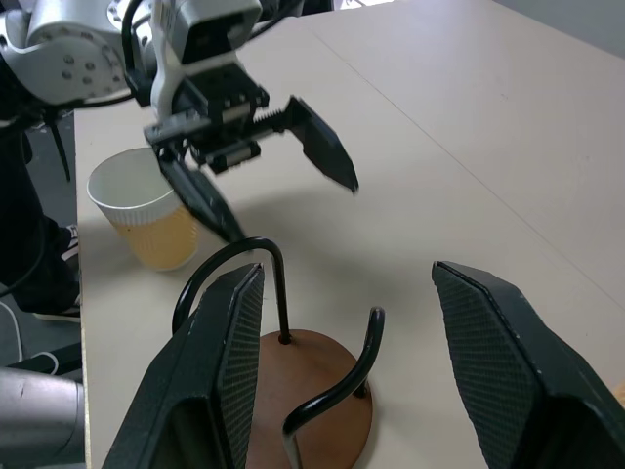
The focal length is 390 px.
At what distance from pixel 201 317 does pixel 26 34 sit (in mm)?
287

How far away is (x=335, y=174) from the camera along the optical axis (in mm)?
240

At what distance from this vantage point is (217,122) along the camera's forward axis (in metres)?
0.219

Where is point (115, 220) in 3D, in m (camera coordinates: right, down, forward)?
(-0.135, -0.014, 0.266)

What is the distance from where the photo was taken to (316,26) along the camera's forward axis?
2.216 feet

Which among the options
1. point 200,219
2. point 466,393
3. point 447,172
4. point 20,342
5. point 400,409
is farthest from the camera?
point 20,342

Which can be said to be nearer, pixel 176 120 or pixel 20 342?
pixel 176 120

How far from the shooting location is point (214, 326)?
7.1 cm

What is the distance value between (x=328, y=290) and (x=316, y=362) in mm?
63

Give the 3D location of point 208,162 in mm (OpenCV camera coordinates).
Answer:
(-64, -49, 243)

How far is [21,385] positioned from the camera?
39.8cm

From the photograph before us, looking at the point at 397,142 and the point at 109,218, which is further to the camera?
the point at 397,142

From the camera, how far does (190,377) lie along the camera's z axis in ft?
0.205

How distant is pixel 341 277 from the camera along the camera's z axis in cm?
32.1

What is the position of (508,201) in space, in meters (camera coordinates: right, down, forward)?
(0.196, -0.038, 0.380)

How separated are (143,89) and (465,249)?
0.928 feet

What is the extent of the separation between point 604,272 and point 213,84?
1.123 feet

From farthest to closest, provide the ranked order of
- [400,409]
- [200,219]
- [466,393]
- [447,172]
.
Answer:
[447,172], [400,409], [200,219], [466,393]

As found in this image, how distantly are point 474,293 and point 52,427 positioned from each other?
1.586ft

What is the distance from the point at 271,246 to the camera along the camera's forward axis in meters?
0.199

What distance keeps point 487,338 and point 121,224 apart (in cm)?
25.7

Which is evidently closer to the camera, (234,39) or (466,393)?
(466,393)

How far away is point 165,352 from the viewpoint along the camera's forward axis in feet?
0.221
